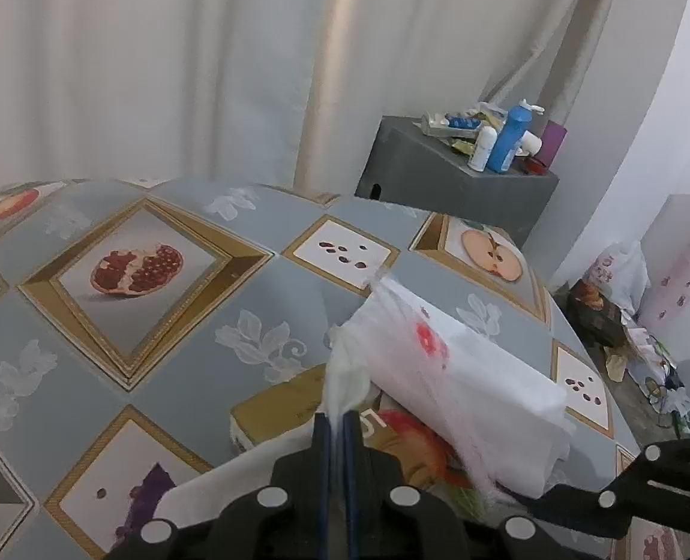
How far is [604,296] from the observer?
1.072 m

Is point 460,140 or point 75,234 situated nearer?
point 75,234

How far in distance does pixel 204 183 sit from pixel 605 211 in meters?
1.205

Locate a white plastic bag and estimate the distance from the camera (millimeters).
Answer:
(462, 372), 179 millimeters

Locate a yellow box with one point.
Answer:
(276, 408)

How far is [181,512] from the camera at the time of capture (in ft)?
0.299

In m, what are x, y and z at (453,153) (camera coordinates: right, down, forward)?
(0.246, -0.296, 0.790)

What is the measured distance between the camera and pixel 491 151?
2.463 ft

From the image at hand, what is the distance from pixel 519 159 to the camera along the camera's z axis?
0.911 meters

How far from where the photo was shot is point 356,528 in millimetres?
63

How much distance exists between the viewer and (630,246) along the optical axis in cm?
111.9

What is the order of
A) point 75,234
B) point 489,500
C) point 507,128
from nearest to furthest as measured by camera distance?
point 489,500
point 75,234
point 507,128

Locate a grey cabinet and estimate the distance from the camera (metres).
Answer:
[456, 186], 0.742 metres

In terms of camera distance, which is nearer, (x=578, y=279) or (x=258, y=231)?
(x=258, y=231)

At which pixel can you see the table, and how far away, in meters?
(48, 306), 0.173 meters

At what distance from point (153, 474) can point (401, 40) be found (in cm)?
90.0

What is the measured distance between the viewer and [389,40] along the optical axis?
0.698m

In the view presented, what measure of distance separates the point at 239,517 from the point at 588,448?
0.745 feet

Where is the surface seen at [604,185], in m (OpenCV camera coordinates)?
(0.804, -0.330, 0.925)

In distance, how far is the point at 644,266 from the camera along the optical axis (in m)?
1.071

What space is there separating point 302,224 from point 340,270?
0.056m
